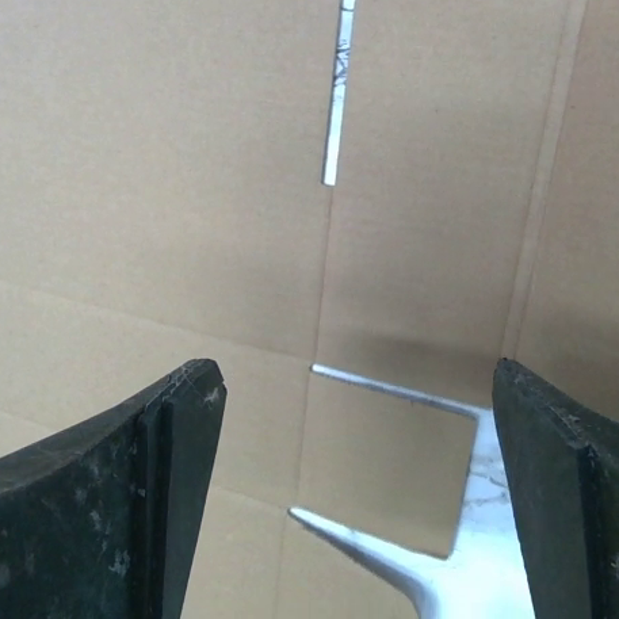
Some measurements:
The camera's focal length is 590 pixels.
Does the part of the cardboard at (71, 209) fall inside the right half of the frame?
no
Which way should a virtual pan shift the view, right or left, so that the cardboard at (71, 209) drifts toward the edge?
right
